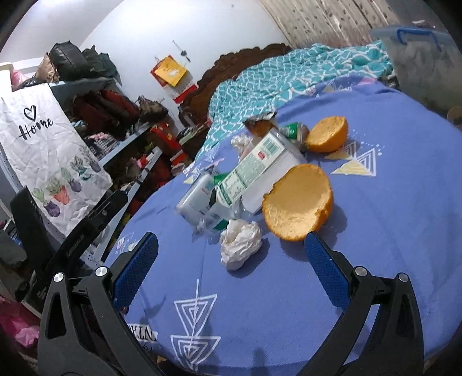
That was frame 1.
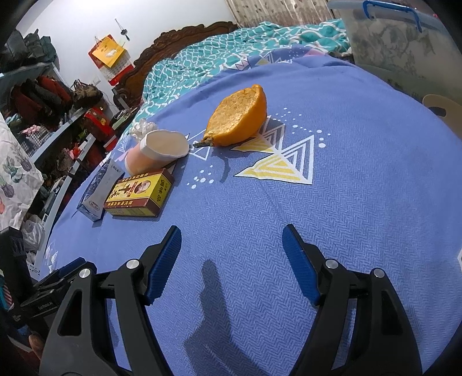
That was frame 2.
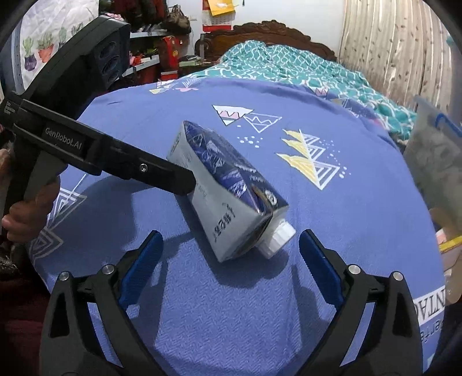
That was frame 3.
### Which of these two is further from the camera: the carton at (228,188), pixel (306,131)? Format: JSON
{"answer": "pixel (306,131)"}

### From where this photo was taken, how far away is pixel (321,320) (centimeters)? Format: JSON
{"answer_cm": 9.2}

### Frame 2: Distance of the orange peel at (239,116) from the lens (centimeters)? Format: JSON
{"answer_cm": 18.6}

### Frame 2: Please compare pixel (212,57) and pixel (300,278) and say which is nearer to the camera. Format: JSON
{"answer": "pixel (300,278)"}

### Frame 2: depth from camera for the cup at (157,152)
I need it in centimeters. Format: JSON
{"answer_cm": 20.8}

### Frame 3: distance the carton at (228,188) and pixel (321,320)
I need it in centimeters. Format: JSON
{"answer_cm": 12.1}

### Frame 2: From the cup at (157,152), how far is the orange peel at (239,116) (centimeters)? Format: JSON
{"answer_cm": 10.9}

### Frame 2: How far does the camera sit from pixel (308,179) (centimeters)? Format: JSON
{"answer_cm": 14.6}

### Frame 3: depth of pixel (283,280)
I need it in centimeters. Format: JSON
{"answer_cm": 11.8}

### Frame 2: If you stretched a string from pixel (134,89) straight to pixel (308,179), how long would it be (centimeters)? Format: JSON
{"answer_cm": 239.8}

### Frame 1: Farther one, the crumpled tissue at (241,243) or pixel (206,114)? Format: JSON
{"answer": "pixel (206,114)"}

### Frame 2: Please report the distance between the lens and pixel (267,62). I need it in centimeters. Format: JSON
{"answer_cm": 41.9}

